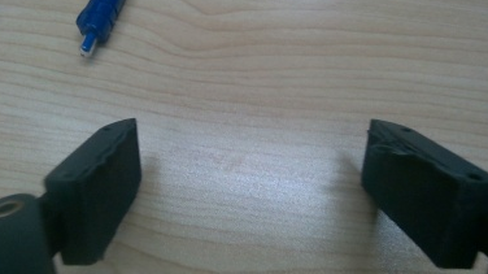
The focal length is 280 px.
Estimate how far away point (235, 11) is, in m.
0.144
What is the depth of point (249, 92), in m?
0.121
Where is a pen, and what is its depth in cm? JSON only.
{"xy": [96, 20], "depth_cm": 12.9}
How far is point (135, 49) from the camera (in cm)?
13.2
